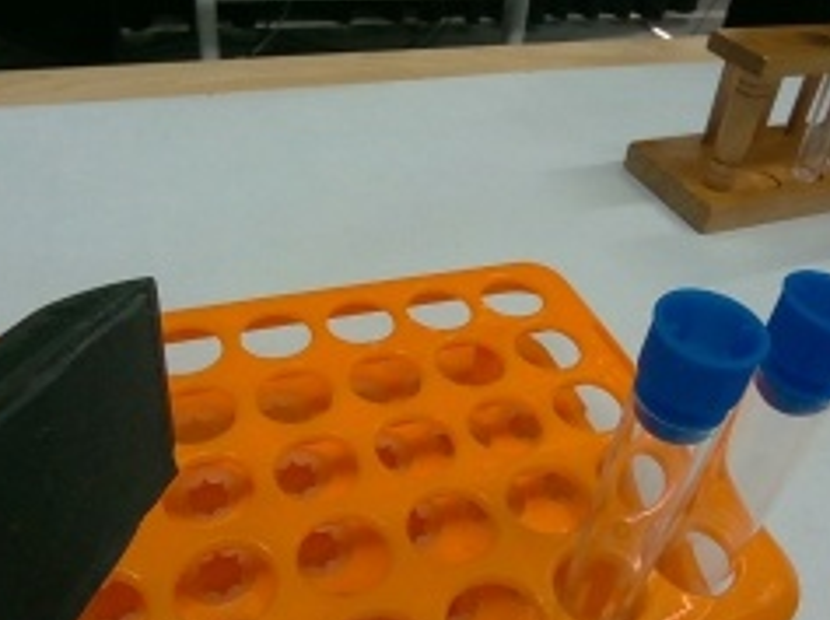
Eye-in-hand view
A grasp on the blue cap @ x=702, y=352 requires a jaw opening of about 14 millimetres.
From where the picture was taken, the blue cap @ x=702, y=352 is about 109 millimetres away.
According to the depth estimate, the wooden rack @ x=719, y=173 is 355 millimetres from the camera.
